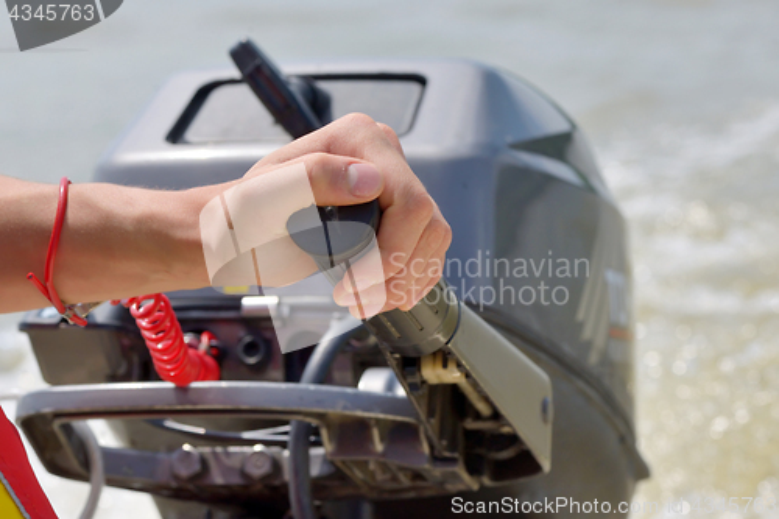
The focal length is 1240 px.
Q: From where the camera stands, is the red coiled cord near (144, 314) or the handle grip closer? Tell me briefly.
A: The handle grip is nearer the lens.
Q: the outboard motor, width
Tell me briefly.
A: Something like 13.3 inches.
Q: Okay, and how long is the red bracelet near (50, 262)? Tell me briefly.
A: Estimated 3.1 inches.
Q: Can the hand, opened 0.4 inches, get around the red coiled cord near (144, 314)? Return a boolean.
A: false
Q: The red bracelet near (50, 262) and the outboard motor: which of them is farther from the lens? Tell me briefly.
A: The outboard motor is more distant.
